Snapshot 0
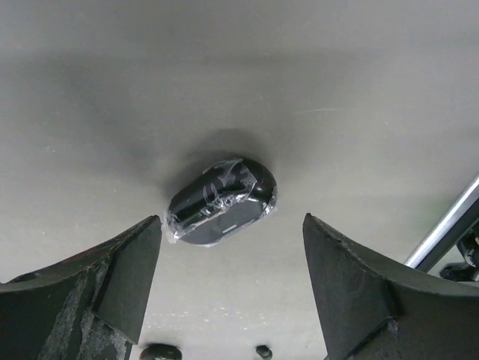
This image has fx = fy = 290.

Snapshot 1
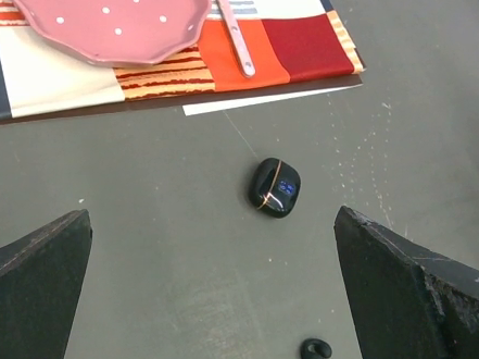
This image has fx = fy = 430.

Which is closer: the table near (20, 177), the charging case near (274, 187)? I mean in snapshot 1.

the table

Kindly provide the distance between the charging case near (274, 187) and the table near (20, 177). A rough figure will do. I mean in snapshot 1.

210 millimeters

